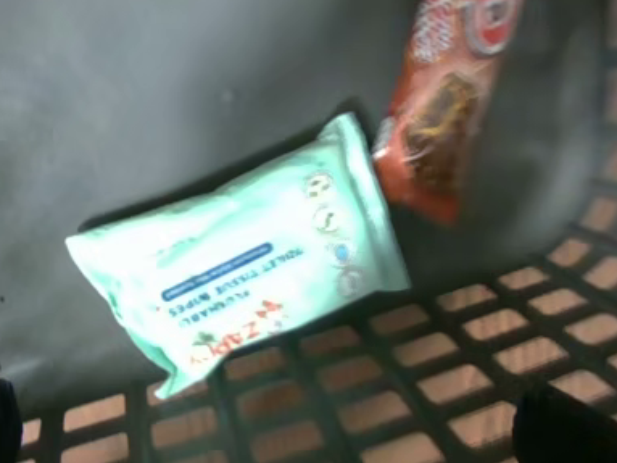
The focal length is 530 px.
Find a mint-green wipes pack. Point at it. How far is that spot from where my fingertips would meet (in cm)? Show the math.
Where the fingertips would meet: pixel (258, 410), depth ~ 9.5 cm
Mint-green wipes pack: pixel (232, 265), depth ~ 21.0 cm
Forward = object depth - fingertip depth = 21.0 - 9.5 = 11.5 cm
Right of the fingertips ~ -1.1 cm
Down from the fingertips ~ -1.8 cm
Total distance = sqrt(forward**2 + right**2 + down**2) = sqrt(11.5**2 + (-1.1)**2 + (-1.8)**2) = 11.7 cm
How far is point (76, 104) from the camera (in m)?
0.21
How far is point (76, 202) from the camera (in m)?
0.22
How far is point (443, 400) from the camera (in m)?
0.19
